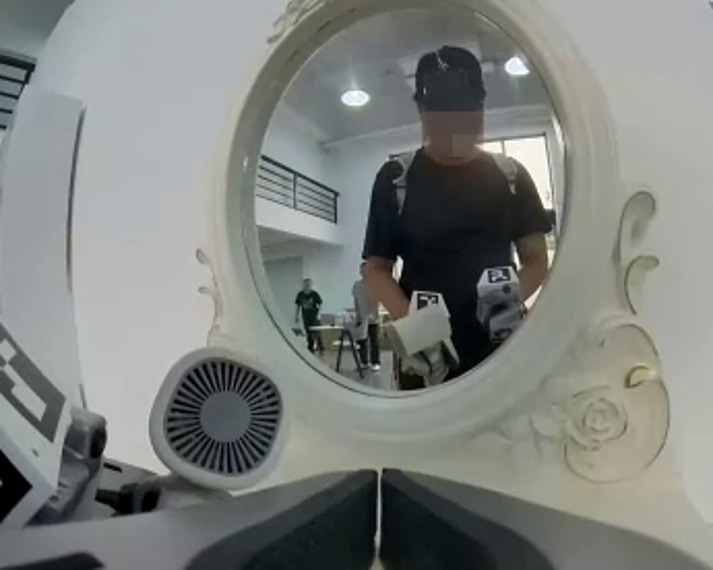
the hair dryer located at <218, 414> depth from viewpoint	5.1 in.
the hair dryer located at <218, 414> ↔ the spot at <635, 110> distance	17.6 in.
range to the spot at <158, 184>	22.6 in.
